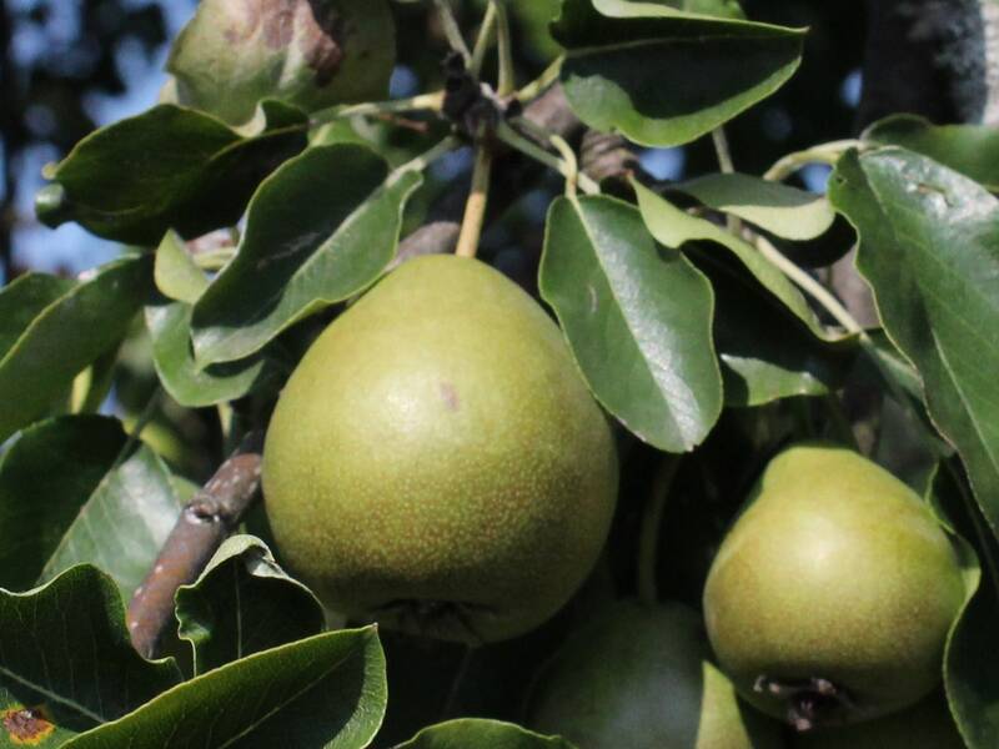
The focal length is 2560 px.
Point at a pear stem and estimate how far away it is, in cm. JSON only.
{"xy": [653, 528], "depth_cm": 53.2}
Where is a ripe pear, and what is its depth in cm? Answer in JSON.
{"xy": [442, 458], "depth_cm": 45.5}
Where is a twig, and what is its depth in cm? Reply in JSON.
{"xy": [192, 544], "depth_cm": 49.0}
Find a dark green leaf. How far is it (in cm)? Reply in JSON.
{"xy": [166, 172], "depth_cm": 52.5}
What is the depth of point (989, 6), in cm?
62.4
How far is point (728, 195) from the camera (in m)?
0.525
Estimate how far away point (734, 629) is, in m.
0.476
